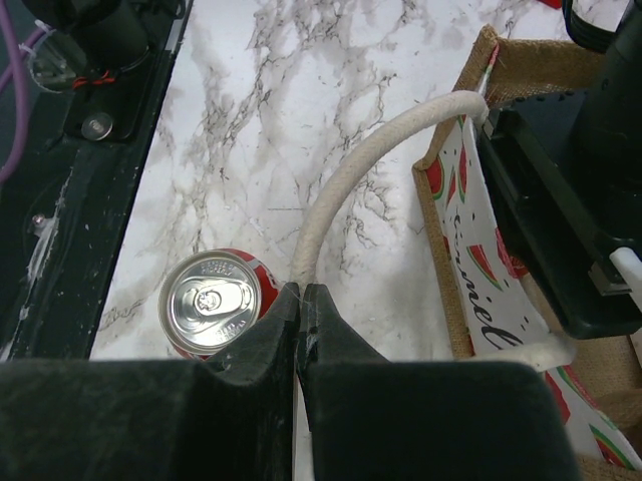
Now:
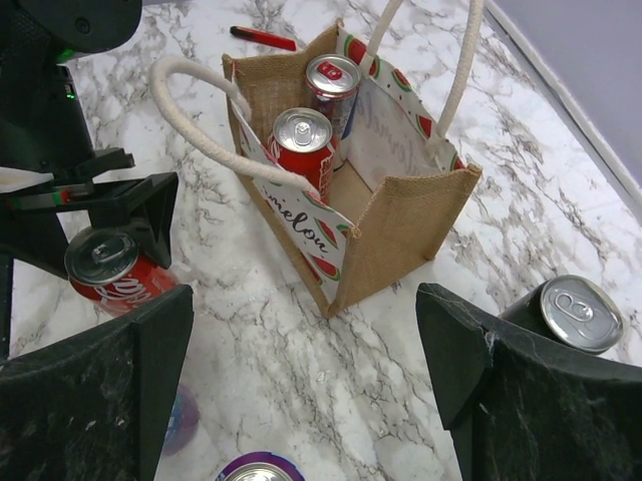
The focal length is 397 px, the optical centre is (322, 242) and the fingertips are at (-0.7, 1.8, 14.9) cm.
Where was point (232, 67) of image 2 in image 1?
[492, 52]
